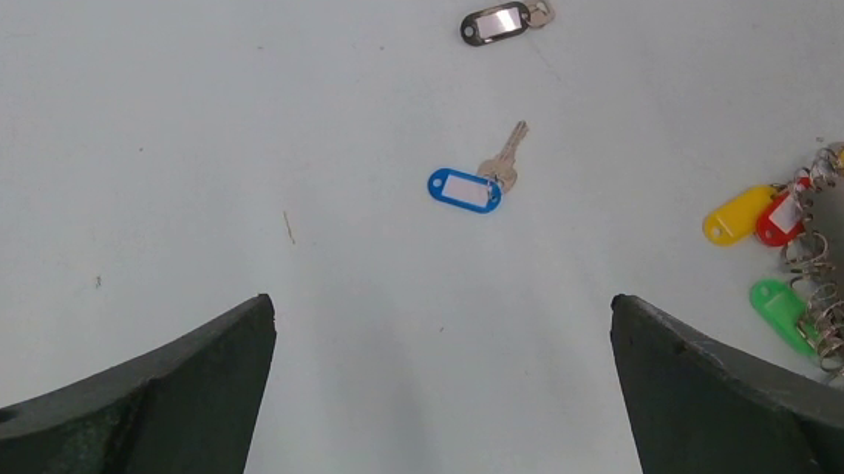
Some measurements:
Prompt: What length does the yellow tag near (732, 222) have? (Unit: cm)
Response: approximately 4.8 centimeters

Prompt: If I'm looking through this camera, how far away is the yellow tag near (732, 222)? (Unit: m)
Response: approximately 0.339 meters

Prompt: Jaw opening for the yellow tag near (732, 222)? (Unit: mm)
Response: approximately 22 millimeters

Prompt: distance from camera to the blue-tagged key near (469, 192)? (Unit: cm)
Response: approximately 36.7 centimeters

